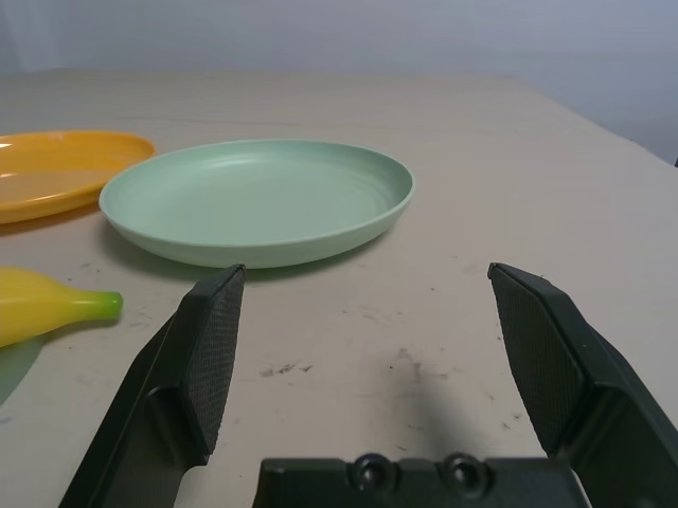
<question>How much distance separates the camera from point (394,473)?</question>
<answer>About 6.4 centimeters.</answer>
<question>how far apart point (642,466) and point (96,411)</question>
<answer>About 14.8 centimeters.</answer>
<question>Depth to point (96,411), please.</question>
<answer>About 13.7 centimeters.</answer>
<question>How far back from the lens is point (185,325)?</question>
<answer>About 9.0 centimeters.</answer>
